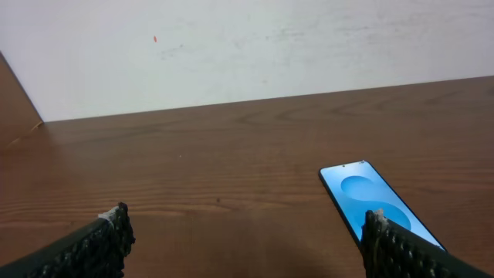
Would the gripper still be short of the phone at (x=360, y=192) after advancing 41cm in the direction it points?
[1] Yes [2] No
[2] No
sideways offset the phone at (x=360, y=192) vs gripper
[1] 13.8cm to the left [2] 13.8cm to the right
[2] 13.8cm to the right
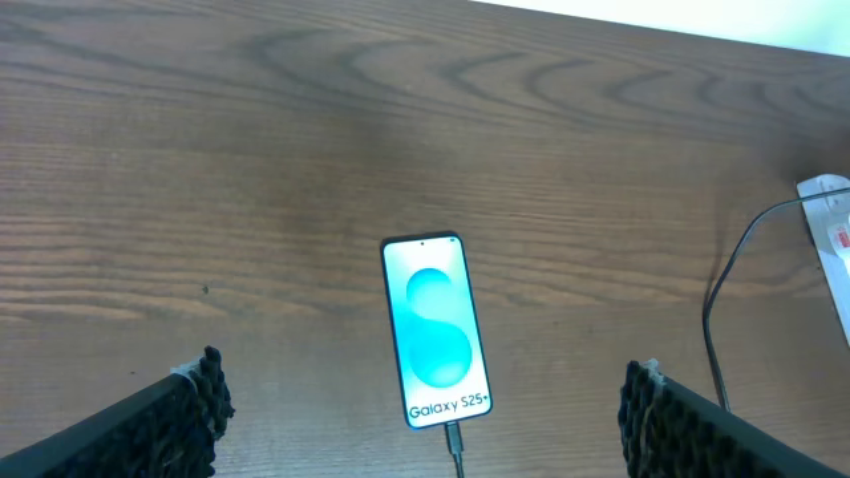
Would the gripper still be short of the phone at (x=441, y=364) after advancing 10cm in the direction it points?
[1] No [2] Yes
[2] Yes
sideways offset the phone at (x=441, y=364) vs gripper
1.1cm to the right
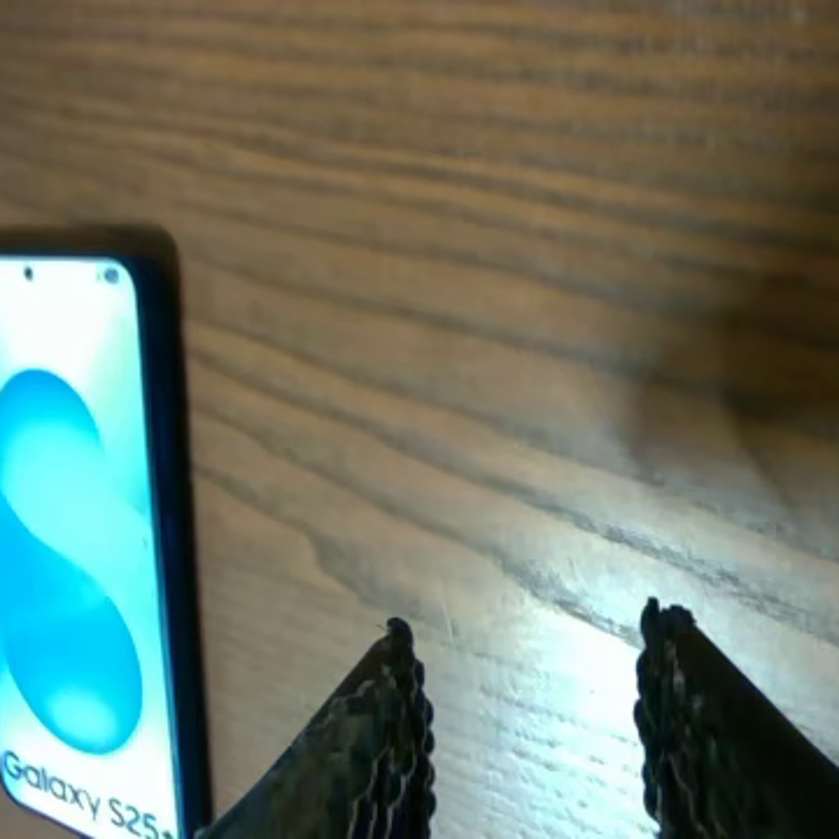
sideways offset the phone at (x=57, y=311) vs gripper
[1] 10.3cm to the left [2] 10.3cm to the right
[1] 10.3cm to the left
